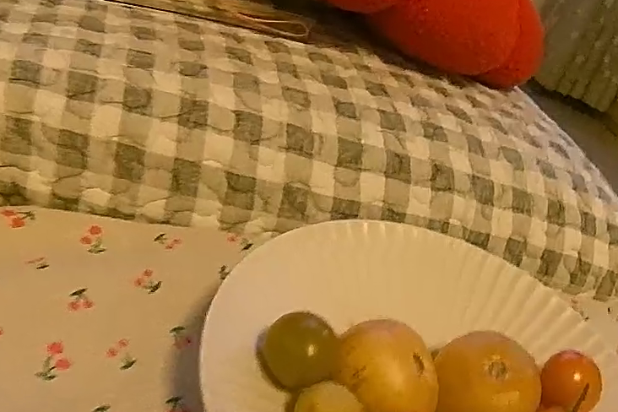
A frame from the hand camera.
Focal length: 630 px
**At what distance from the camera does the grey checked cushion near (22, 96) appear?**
11 in

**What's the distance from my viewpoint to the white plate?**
12 in

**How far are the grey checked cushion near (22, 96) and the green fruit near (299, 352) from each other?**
7 in

